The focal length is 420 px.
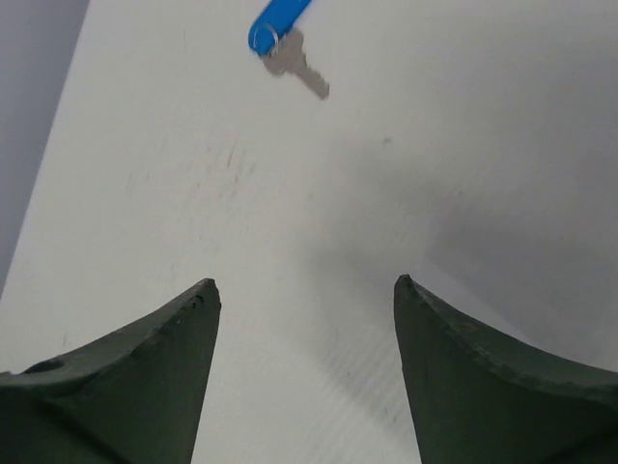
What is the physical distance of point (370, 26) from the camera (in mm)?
186

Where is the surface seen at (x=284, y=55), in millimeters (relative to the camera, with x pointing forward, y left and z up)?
(219, 13, 92)

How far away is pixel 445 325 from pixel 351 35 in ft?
0.486

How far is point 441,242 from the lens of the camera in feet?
0.523

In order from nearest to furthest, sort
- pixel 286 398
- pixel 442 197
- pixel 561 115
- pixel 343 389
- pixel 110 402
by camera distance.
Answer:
pixel 110 402 < pixel 561 115 < pixel 442 197 < pixel 343 389 < pixel 286 398

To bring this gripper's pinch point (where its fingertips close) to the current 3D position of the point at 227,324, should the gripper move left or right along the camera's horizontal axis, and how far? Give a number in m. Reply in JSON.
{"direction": "left", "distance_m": 0.045}

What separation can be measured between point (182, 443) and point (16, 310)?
425 mm

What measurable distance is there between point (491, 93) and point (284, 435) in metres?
0.177

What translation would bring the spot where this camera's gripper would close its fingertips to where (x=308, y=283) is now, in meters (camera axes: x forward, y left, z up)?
(0.050, -0.001, -0.006)

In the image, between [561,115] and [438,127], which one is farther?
[438,127]

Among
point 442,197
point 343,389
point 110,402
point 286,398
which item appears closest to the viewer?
point 110,402

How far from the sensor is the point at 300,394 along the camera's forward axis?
7.80 inches

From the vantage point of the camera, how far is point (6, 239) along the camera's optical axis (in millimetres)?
495

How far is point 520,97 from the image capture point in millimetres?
145

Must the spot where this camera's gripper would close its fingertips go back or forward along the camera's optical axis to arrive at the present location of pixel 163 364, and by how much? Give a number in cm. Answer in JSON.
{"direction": "back", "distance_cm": 5.8}

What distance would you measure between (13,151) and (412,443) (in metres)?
0.492

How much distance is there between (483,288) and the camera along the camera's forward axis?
14.9cm

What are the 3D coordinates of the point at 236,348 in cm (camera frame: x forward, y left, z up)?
(22.8, 4.0, -6.4)

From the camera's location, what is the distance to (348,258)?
186mm

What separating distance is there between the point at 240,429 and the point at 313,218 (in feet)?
0.395

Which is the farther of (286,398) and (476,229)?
(286,398)

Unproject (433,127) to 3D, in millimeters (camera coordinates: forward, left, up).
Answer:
(165, -49, 41)

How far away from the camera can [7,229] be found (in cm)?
48.9

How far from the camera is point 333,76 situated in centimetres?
19.7

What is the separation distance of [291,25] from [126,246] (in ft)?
0.633

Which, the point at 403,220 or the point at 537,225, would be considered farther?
the point at 403,220

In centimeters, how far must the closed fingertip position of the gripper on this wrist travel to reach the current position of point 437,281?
5.2
